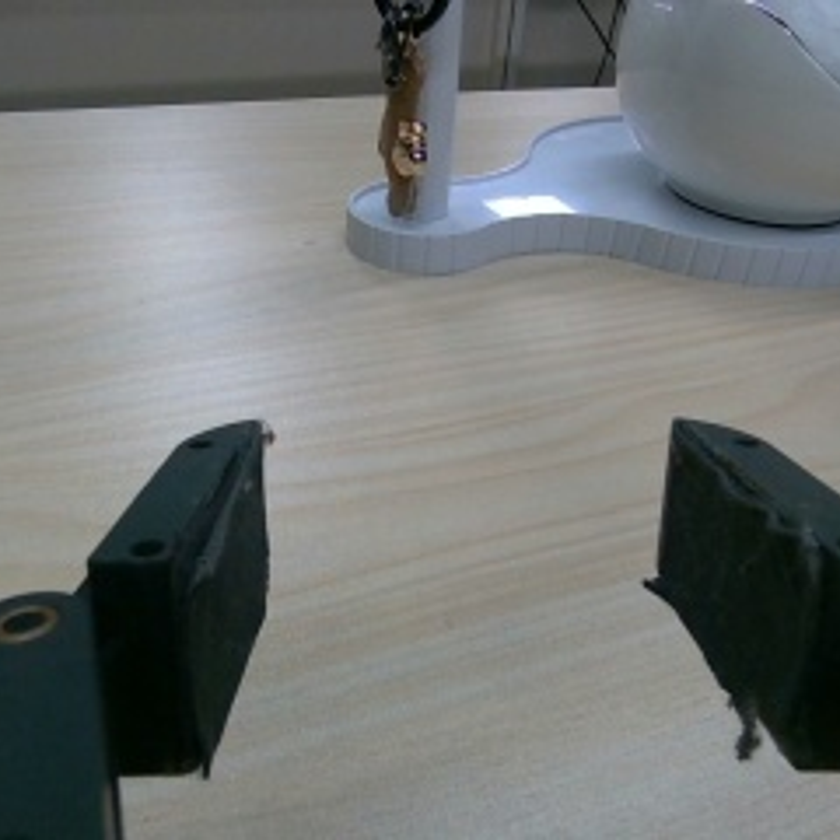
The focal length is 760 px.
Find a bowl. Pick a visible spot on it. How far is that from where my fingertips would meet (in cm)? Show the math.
Where the fingertips would meet: pixel (469, 470), depth ~ 11.4 cm
Bowl: pixel (778, 148), depth ~ 25.7 cm
Ahead = object depth - fingertip depth = 25.7 - 11.4 = 14.3 cm
Right of the fingertips ~ 11.7 cm
Down from the fingertips ~ -10.0 cm
Total distance = sqrt(ahead**2 + right**2 + down**2) = sqrt(14.3**2 + 11.7**2 + (-10.0)**2) = 21.0 cm
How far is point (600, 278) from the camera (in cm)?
28.2
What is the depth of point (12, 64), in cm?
136.3
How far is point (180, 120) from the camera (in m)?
0.416
